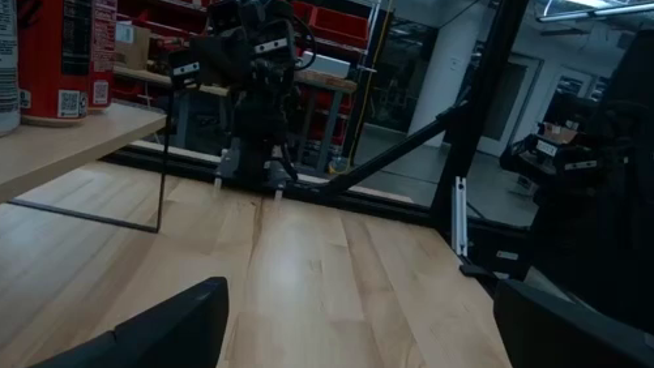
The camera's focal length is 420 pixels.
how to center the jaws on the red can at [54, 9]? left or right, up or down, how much left by 20.1 cm, up by 9.8 cm
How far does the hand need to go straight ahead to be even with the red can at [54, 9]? 22.6 cm
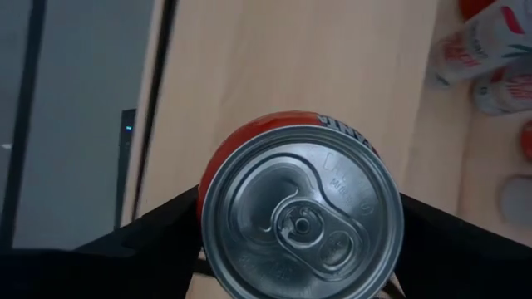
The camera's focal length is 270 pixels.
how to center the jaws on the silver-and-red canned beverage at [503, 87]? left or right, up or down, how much right by 24.5 cm, up by 2.3 cm
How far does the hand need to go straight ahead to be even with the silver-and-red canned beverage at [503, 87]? 20.1 cm
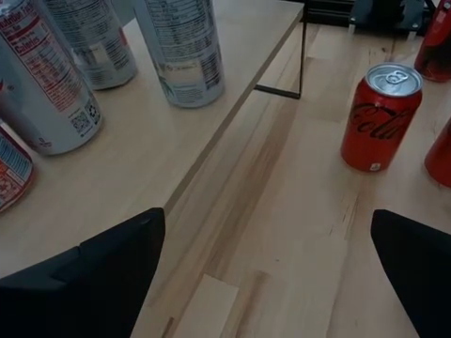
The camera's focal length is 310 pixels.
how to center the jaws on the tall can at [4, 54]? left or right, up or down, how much left by 15.3 cm, up by 6.0 cm
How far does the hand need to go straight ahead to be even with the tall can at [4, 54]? 9.5 cm
